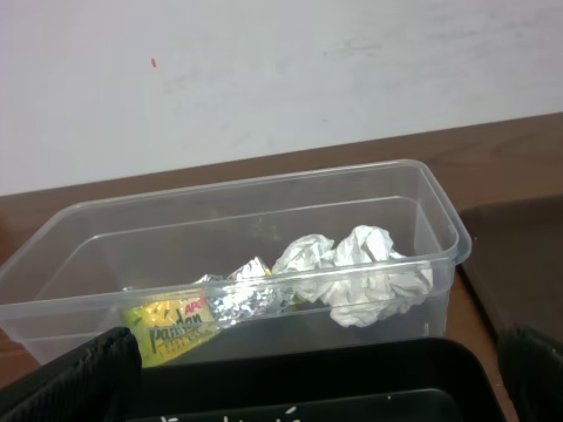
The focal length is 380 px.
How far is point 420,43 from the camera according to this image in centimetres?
52.4

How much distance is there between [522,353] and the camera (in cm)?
7.9

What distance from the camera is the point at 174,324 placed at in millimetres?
246

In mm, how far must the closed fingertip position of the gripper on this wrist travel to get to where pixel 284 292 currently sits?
135

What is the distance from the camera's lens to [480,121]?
0.575m

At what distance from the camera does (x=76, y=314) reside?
24.5 centimetres

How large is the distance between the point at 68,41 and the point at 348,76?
1.294ft

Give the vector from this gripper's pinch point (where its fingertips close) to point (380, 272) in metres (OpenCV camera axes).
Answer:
(0.050, 0.002, 0.121)

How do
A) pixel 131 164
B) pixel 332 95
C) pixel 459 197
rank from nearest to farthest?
1. pixel 459 197
2. pixel 332 95
3. pixel 131 164

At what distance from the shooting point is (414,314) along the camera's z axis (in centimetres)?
24.2

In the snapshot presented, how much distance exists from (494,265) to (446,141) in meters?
0.282

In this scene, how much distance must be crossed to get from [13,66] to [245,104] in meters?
0.329

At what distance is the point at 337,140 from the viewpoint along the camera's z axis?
1.981 ft

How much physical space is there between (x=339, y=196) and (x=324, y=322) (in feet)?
0.393

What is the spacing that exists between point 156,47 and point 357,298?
0.477 m

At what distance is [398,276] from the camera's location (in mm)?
221

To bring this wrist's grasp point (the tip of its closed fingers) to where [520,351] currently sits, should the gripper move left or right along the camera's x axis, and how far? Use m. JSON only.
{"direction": "right", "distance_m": 0.045}

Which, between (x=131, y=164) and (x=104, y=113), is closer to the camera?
(x=104, y=113)

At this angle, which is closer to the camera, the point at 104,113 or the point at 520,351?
the point at 520,351

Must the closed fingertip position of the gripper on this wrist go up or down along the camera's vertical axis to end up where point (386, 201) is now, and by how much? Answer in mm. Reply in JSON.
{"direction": "up", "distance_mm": 43}

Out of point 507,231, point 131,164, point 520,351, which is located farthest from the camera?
point 131,164

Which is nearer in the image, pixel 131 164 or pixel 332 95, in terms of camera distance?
pixel 332 95

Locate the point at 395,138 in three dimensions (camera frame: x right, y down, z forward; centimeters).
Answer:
(18.2, -11.4, 59.1)

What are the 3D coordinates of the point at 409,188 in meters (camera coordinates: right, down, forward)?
(0.108, -0.019, 0.312)

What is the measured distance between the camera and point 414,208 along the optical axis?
1.037 ft

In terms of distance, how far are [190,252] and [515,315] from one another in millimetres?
282

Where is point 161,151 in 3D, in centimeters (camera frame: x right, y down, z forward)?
(-19.1, -9.5, 63.0)
